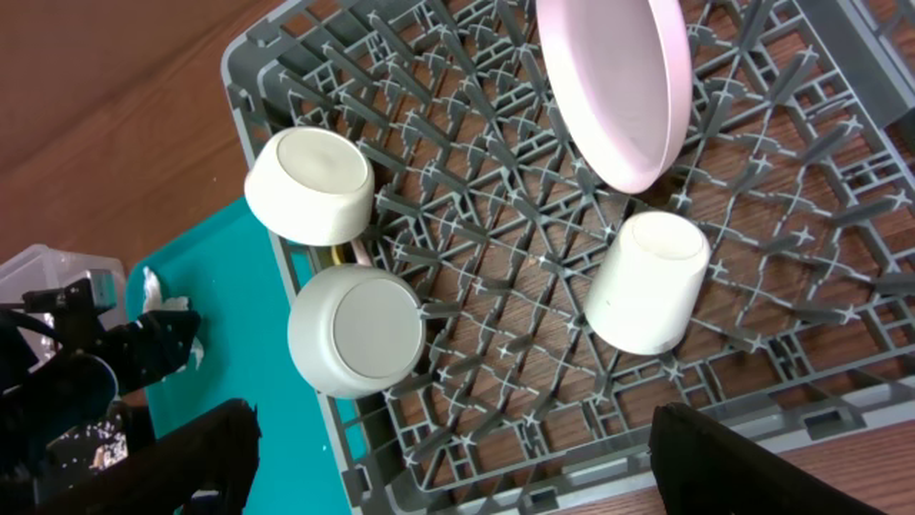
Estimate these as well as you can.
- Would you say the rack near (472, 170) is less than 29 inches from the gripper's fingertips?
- yes
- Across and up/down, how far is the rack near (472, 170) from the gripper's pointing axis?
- 0.6 inches right, 1.6 inches down
